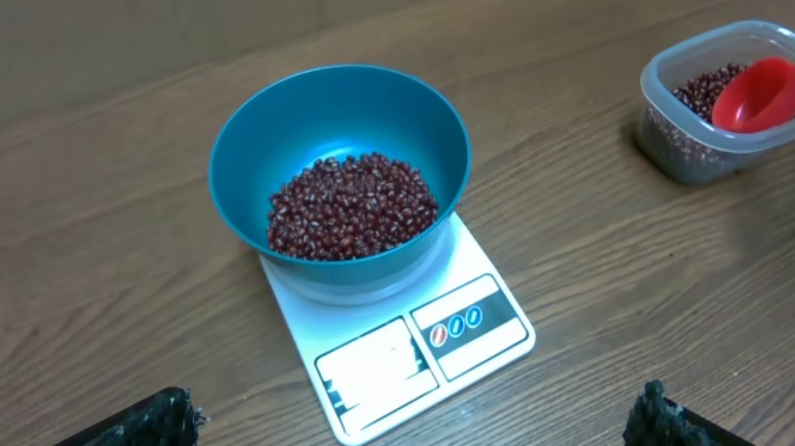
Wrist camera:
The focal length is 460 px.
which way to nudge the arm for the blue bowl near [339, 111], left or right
Left.

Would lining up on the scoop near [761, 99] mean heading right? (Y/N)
Y.

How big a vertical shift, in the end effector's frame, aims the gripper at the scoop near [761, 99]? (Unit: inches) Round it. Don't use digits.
Up by one inch.

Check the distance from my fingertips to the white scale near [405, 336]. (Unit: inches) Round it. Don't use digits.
Nine inches.

